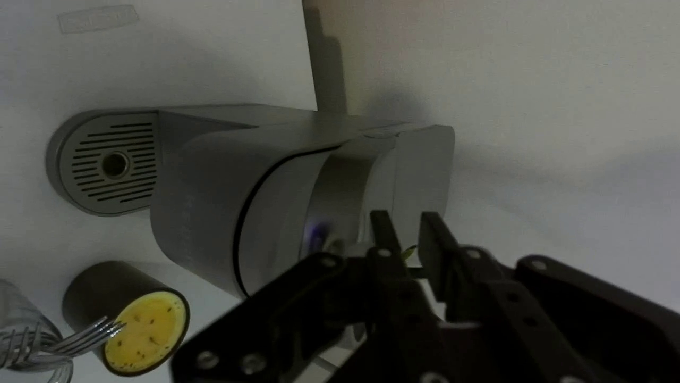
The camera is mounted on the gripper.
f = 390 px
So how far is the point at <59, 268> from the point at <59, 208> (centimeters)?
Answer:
6.3 centimeters
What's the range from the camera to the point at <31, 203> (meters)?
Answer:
0.372 meters
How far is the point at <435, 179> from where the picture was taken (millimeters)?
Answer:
382 millimeters
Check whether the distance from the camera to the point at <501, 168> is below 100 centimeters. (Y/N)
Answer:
Y
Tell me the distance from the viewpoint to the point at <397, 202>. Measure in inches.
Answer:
12.5 inches
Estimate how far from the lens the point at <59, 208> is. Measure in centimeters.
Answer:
39.1 centimeters
